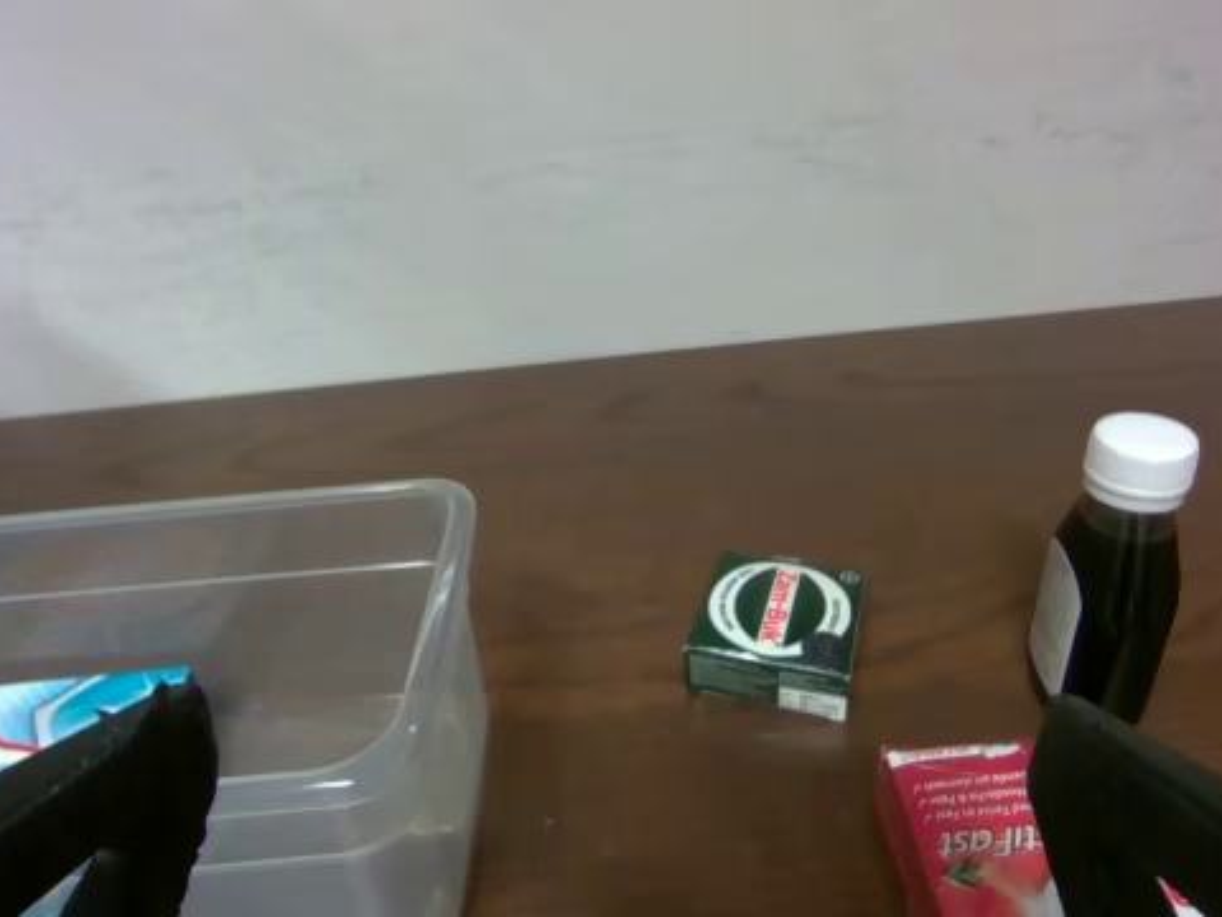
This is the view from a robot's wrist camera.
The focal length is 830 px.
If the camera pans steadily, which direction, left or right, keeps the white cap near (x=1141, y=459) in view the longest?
right
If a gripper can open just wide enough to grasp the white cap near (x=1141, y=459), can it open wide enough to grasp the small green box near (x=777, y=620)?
no
